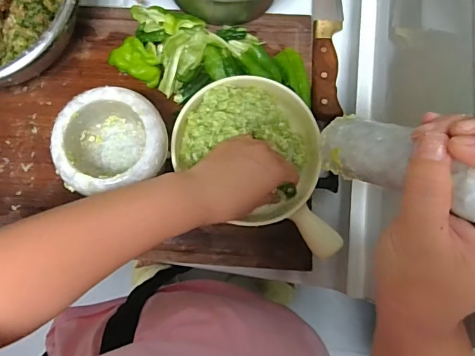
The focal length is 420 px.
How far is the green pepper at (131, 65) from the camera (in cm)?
48.6
